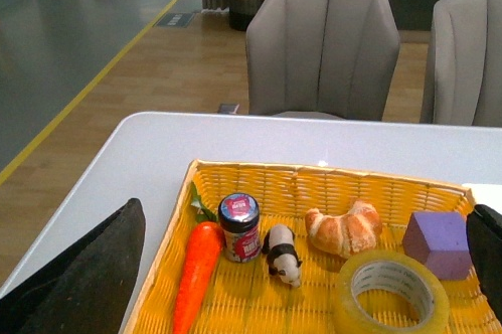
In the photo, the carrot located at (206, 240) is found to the left of the gripper.
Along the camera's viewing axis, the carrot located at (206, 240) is 47.2 cm out.
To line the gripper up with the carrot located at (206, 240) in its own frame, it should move 7.7 cm to the left and 27.8 cm down.
